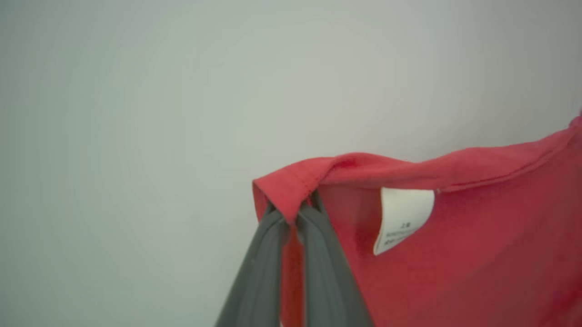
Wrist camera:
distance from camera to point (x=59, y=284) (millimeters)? It's about 309 millimeters away.
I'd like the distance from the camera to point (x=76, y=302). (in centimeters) I'd say 32.3 centimeters.
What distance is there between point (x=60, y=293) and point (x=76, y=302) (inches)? Around 1.1 inches, point to point.
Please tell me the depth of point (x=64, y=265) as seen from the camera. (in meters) About 0.307 meters from the camera.
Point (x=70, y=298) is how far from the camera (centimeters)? The camera is 31.9 centimeters from point (x=70, y=298).
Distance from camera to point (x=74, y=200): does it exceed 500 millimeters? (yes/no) no
